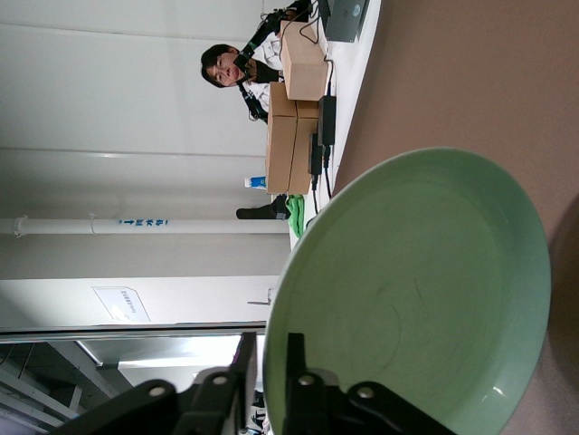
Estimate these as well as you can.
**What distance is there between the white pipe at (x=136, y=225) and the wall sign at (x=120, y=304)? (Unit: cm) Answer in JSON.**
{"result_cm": 66.6}

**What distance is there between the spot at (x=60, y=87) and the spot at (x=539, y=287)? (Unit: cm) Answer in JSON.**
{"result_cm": 284.7}

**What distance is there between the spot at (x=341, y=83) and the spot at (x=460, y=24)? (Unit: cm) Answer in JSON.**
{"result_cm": 45.5}

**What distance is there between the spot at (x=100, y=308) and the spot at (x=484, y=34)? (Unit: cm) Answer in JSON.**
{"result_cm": 320.8}

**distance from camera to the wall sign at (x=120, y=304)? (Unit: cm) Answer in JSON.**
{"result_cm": 284.1}

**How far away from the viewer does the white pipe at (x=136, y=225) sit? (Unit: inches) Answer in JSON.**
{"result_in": 110.7}

